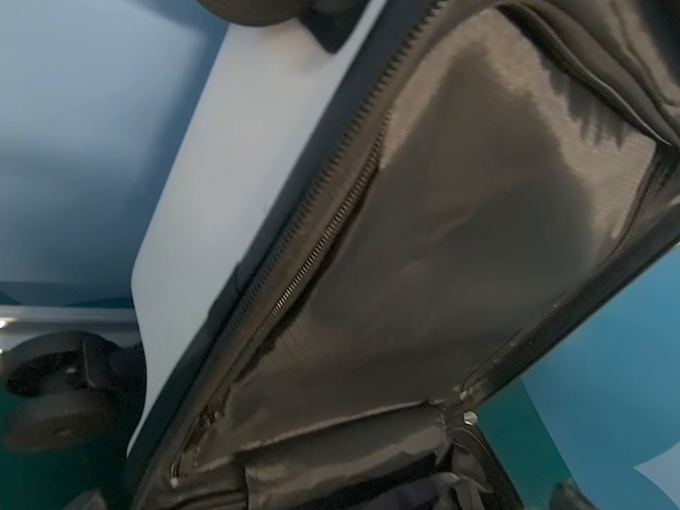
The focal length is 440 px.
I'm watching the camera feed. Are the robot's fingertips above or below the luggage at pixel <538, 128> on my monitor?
below
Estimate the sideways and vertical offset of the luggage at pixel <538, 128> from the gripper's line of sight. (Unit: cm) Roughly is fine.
10 to the right and 4 up
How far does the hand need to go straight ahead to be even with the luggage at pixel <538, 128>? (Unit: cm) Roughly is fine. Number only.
13
